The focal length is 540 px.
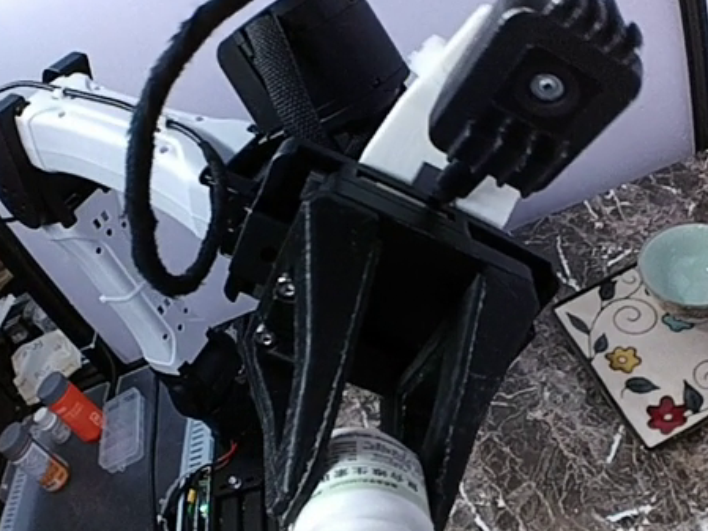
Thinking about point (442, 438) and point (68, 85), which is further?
point (68, 85)

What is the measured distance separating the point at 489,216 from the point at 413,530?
0.109 metres

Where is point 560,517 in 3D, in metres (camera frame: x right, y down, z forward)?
(0.173, 0.210, 0.396)

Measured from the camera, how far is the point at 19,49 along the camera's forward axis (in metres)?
0.538

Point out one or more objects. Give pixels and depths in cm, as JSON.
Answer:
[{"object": "teal bowl", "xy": [696, 267], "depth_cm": 47.9}]

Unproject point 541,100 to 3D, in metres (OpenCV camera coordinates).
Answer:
(0.042, -0.038, 0.113)

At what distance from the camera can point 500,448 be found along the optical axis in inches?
18.66

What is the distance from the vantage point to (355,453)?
11.2cm

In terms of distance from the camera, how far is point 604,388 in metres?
0.452

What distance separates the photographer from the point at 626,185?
0.688 m

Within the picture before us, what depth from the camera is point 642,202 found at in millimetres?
647

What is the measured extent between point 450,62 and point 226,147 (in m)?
0.194

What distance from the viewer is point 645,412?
42.2 centimetres

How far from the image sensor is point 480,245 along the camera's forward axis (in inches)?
6.27

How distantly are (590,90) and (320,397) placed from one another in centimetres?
9.0

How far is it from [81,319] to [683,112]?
98.0 centimetres

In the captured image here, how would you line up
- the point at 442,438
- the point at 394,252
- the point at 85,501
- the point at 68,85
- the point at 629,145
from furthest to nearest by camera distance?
the point at 629,145, the point at 85,501, the point at 68,85, the point at 394,252, the point at 442,438

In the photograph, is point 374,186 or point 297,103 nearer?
point 374,186
